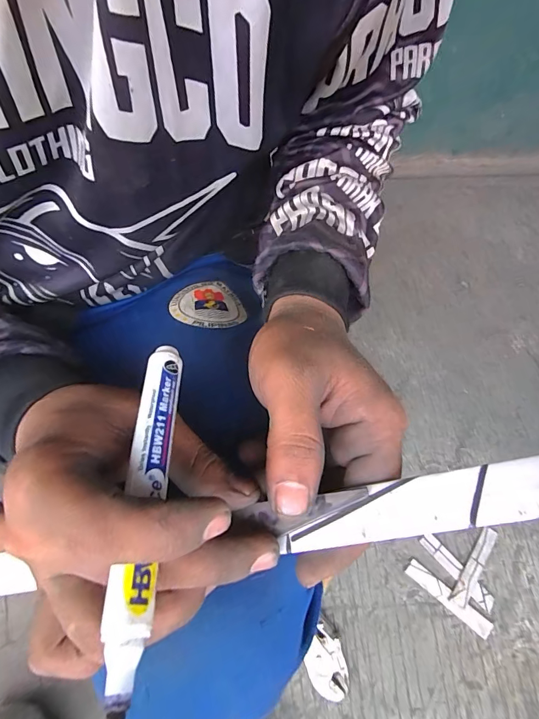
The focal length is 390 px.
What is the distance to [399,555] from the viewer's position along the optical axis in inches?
23.70

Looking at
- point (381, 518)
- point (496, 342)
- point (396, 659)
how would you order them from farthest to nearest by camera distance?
point (496, 342)
point (396, 659)
point (381, 518)

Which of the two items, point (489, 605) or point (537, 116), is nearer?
point (489, 605)

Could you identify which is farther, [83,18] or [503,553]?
[503,553]

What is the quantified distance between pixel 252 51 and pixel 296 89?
0.036 metres

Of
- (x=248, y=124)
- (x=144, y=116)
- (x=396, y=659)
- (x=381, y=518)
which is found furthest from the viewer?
(x=396, y=659)

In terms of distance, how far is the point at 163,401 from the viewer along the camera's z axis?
0.161 metres

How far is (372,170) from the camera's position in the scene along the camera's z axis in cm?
27.3

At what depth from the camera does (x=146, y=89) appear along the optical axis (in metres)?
0.162

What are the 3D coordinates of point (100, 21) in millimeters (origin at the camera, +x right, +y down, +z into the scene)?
(-60, -120, 137)

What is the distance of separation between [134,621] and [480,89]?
1001mm

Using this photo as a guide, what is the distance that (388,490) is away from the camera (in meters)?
0.149

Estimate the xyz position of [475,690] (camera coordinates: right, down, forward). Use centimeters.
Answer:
(28.0, 45.1, 52.6)

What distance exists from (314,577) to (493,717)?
605mm

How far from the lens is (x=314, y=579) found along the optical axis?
0.492 ft

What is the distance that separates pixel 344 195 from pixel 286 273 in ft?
0.243

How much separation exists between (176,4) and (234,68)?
1.27 inches

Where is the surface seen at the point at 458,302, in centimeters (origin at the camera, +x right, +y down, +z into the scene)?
(39.7, -12.1, 81.2)

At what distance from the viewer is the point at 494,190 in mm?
923

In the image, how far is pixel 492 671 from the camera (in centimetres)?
53.8

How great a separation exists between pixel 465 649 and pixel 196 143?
2.307 ft

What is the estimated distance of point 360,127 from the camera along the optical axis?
266 mm

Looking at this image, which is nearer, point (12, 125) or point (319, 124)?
point (12, 125)
